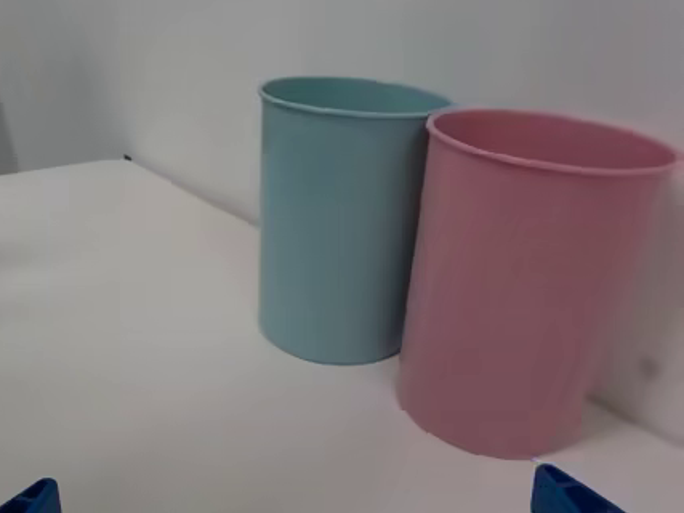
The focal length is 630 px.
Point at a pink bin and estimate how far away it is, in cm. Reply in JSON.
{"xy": [523, 255], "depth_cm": 39.1}
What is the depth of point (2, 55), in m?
1.399
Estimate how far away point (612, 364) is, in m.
0.519
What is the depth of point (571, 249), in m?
0.382
